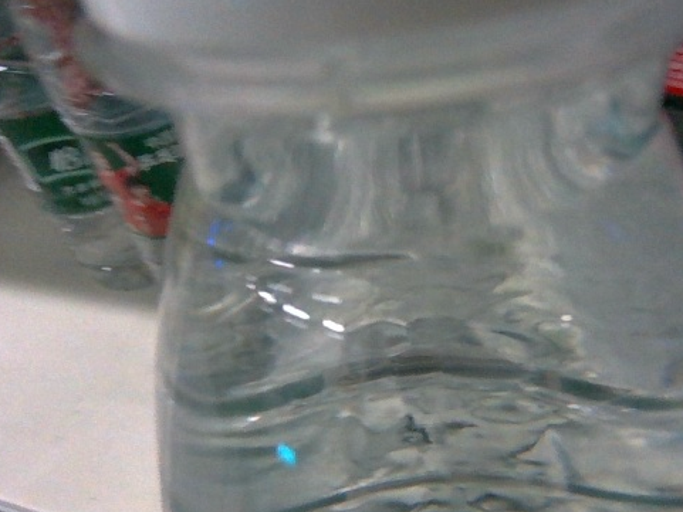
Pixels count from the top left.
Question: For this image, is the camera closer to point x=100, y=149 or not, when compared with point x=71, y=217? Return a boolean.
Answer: true

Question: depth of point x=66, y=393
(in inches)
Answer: 12 in

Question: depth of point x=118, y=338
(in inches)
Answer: 12 in

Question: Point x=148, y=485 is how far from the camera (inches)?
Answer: 10 in

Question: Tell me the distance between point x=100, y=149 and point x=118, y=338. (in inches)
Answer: 5 in

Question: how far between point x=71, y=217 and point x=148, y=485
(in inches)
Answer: 6 in

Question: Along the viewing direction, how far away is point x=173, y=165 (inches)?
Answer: 9 in

